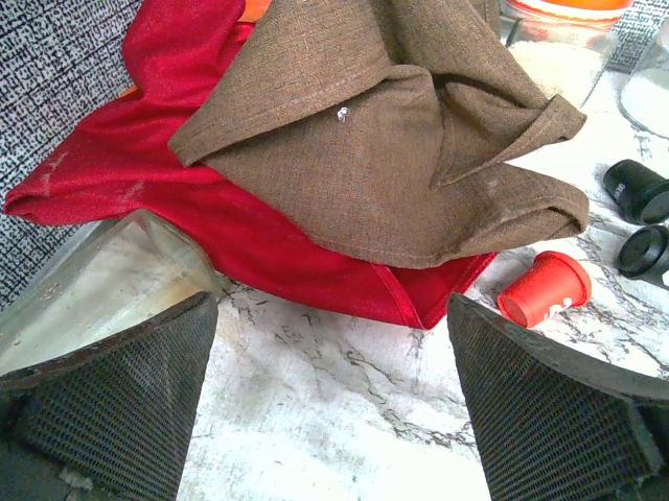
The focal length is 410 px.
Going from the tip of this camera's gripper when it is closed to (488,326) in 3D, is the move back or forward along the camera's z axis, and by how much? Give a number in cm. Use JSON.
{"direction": "back", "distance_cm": 4.0}

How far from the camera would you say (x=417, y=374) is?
219mm

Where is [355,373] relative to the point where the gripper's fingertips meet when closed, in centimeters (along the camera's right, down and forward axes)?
(1.8, 4.7, 6.8)

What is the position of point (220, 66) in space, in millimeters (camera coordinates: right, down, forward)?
(-94, -154, 337)

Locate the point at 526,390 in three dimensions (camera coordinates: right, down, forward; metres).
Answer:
(0.042, 0.030, 0.088)

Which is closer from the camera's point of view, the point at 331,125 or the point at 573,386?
the point at 573,386

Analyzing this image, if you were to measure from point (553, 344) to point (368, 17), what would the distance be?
0.603 ft

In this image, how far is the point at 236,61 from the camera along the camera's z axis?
0.21m

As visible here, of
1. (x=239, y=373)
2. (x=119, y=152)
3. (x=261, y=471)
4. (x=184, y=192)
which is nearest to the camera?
(x=261, y=471)

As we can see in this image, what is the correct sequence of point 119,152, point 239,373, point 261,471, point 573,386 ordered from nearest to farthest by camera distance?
point 573,386 < point 261,471 < point 239,373 < point 119,152

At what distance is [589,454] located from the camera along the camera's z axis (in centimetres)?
6.6

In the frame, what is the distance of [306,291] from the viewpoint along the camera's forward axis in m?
0.22

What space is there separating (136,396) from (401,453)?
0.14 meters

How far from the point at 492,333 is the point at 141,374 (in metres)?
0.09

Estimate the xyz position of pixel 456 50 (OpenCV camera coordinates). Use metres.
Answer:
(0.071, -0.118, 0.238)

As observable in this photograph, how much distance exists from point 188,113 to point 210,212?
0.368 feet

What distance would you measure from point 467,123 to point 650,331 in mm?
170

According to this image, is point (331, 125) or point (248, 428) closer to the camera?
point (248, 428)

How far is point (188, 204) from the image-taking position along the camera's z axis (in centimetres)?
23.6

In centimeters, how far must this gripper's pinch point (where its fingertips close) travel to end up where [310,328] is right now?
8.6

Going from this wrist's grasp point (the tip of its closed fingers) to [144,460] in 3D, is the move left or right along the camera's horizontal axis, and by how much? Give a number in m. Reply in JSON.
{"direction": "left", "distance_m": 0.039}

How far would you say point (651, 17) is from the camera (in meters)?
0.41

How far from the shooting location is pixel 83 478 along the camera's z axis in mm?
75

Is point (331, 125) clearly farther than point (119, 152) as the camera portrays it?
No

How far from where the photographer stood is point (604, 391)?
0.06 m

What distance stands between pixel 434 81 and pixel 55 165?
240mm

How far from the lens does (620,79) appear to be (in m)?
0.39
